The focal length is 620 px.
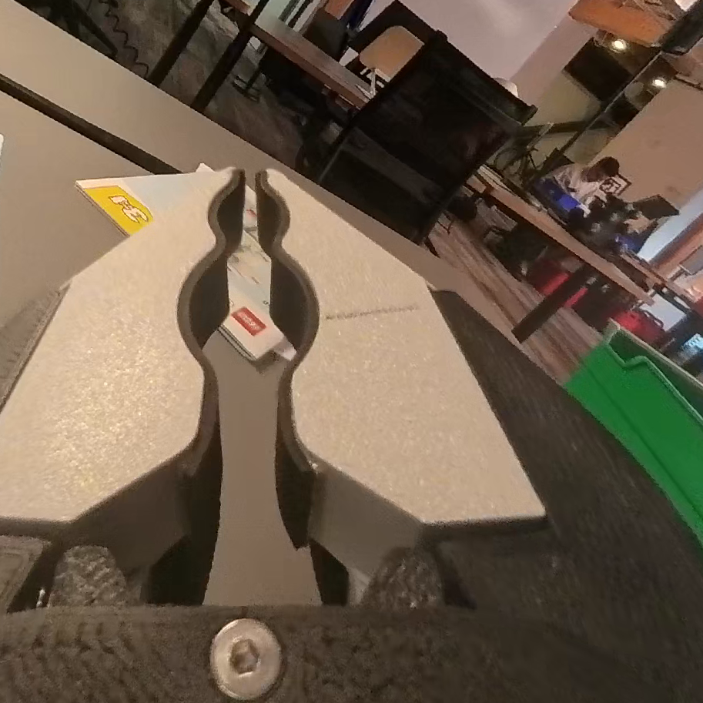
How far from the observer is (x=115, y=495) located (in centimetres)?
6.8

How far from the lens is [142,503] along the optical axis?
0.07m

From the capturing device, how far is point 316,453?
0.07 m

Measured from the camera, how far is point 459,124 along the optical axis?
198.5 cm

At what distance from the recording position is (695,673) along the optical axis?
0.07 metres

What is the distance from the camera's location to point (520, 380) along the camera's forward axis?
0.09 m

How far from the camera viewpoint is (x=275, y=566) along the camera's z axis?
213mm

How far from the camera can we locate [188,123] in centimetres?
46.6

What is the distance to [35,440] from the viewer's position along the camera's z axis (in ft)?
0.23
